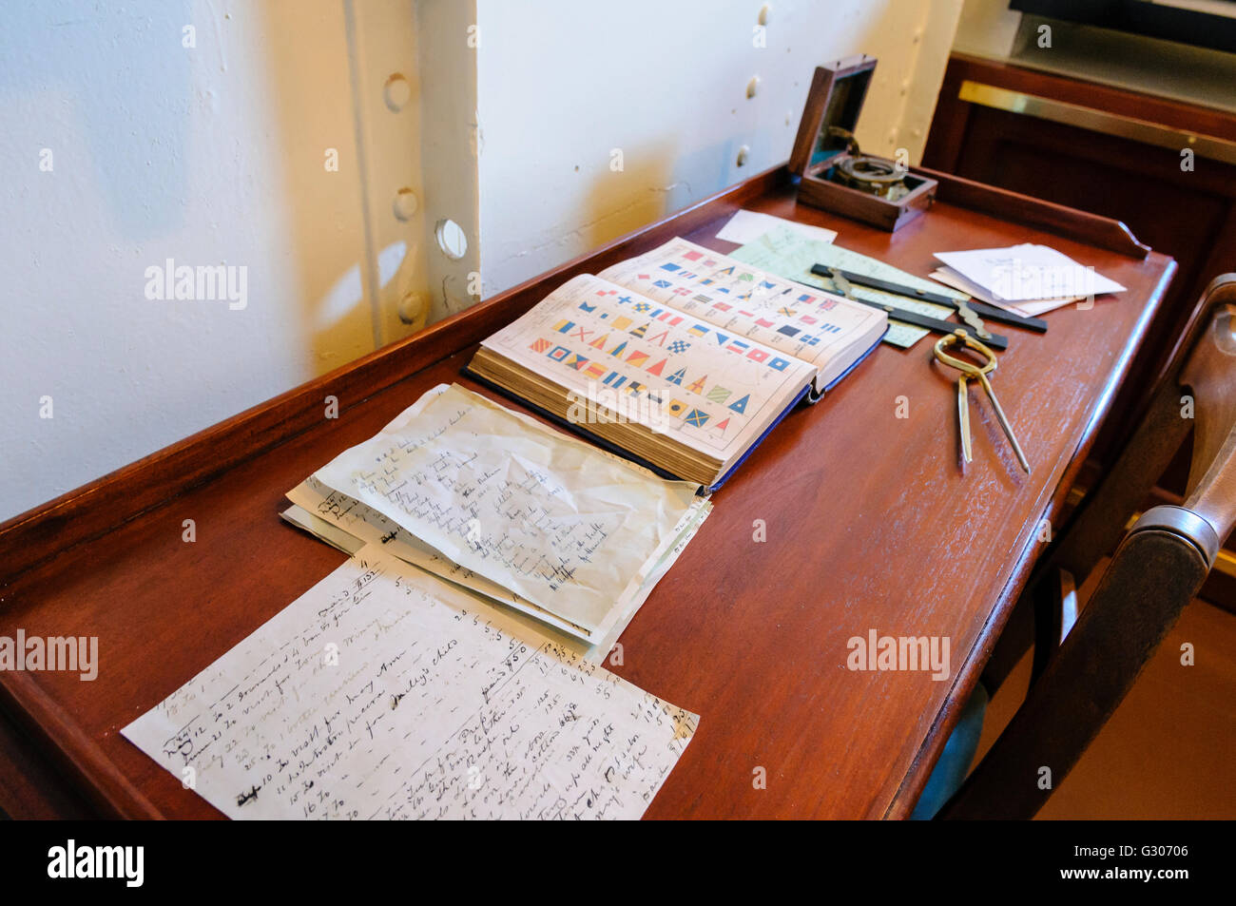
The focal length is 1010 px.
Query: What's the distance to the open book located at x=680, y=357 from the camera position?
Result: 688 millimetres.
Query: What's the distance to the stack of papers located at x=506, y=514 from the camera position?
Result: 577 millimetres.
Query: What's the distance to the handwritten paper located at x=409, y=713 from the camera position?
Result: 478 millimetres.
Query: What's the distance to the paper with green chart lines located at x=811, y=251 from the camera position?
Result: 927 millimetres.
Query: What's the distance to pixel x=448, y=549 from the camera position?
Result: 548 millimetres.
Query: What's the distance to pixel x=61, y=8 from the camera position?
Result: 522 millimetres.
